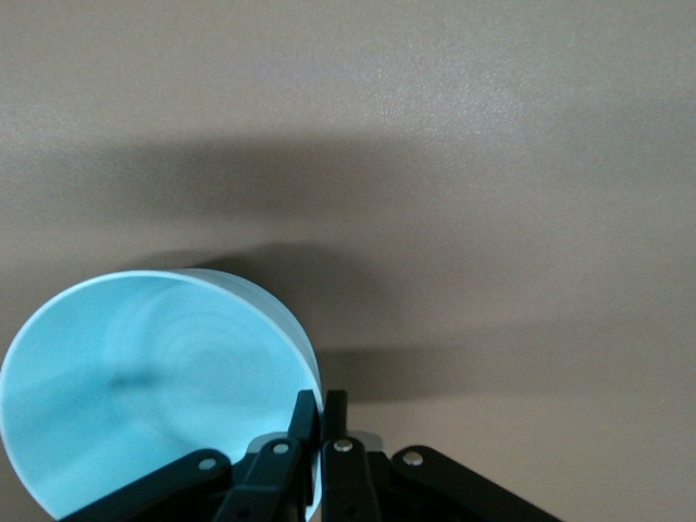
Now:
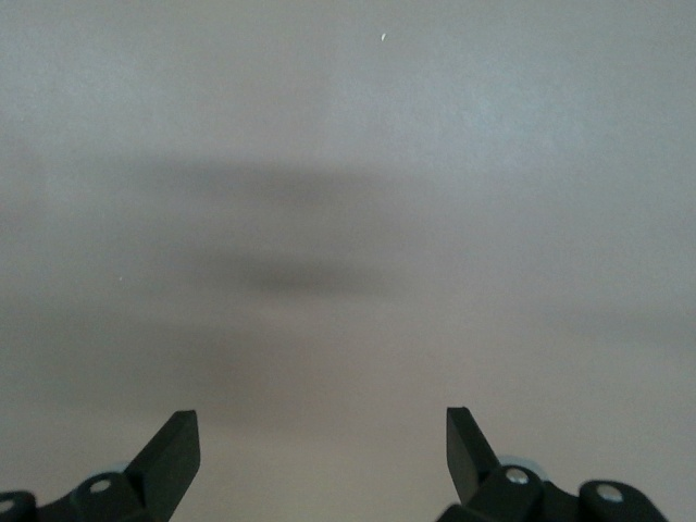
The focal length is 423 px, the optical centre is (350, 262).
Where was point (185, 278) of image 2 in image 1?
out of view
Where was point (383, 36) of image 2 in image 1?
out of view
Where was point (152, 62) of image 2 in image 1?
out of view
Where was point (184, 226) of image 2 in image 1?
out of view
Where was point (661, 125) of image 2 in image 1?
[680, 76]
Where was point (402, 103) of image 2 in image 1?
[79, 126]
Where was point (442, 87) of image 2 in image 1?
[154, 73]
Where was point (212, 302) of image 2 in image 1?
out of view
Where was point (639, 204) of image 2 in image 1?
[656, 260]
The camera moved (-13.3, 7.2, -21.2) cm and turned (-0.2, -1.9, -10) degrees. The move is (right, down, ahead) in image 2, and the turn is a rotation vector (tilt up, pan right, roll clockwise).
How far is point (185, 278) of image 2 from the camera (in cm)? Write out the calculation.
Match in image 1: out of view, so can't triangulate
Estimated depth ≈ 43.7 cm
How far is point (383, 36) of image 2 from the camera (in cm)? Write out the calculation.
Match in image 1: out of view, so can't triangulate
Estimated depth ≈ 36.0 cm
